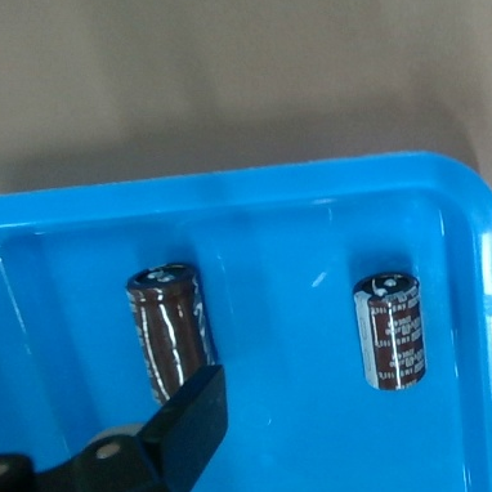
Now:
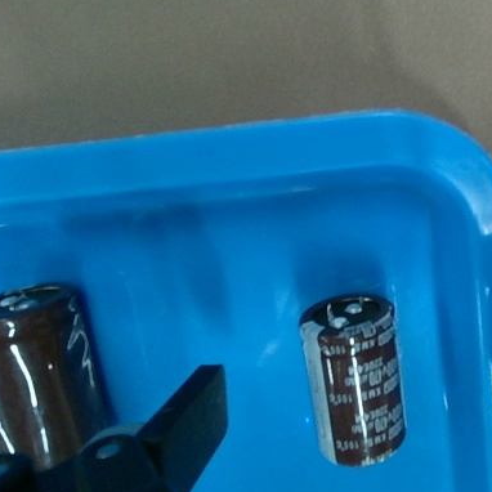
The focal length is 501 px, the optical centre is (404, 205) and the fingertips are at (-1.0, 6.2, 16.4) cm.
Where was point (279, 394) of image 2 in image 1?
[335, 342]
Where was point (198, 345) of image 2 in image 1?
[278, 307]
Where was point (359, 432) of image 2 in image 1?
[394, 366]
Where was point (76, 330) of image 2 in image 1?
[197, 297]
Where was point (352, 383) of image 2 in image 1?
[390, 332]
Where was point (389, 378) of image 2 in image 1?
[415, 330]
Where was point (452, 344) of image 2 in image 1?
[459, 308]
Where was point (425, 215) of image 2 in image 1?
[441, 218]
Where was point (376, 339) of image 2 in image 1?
[407, 303]
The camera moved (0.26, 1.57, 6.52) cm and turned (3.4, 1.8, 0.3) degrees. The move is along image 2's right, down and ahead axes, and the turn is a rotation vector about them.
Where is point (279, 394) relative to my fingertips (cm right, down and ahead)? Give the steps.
Match in image 1: (335, 342)
Lens distortion: small
Corrected for the turn = (335, 342) rotated by (-3.4, -1.8, -0.3) degrees = (318, 376)
Parallax in x = 318 - 279 = 39 px
Pixels from centre = 318 - 404 = -86 px
Depth = (focal length × move right - pixels from centre × move ahead) / parallax = (501 × 0.26 - (-86) × 6.52) / 39 = (130.26 - (-560.72)) / 39 = 690.98 / 39 = 17.7 cm
Right of the camera = (x - centre x) × depth / focal length = (279 - 404) × 17.7 / 501 = -4.4 cm
Down from the camera = (y - centre y) × depth / focal length = (394 - 205) × 17.7 / 501 = 6.7 cm
From the fingertips = (right, down, depth) - fingertips = (-4.4, 6.7, 17.7) - (-1.0, 6.2, 16.4) = (-3.4, 0.5, 1.3) cm
Would closing now pinch that exact spot? maybe
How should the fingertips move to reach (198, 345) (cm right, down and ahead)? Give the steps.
Match in image 1: (278, 307)
Lens distortion: small
Corrected for the turn = (278, 307) rotated by (-3.4, -1.8, -0.3) degrees = (260, 340)
Parallax in x = 260 - 198 = 62 px
Pixels from centre = 260 - 404 = -144 px
Depth = (focal length × move right - pixels from centre × move ahead) / parallax = (501 × 0.26 - (-144) × 6.52) / 62 = (130.26 - (-938.88)) / 62 = 1069.14 / 62 = 17.2 cm
Right of the camera = (x - centre x) × depth / focal length = (198 - 404) × 17.2 / 501 = -7.1 cm
Down from the camera = (y - centre y) × depth / focal length = (345 - 205) × 17.2 / 501 = 4.8 cm
From the fingertips = (right, down, depth) - fingertips = (-7.1, 4.8, 17.2) - (-1.0, 6.2, 16.4) = (-6.1, -1.4, 0.8) cm
Would closing now pinch that exact spot? no
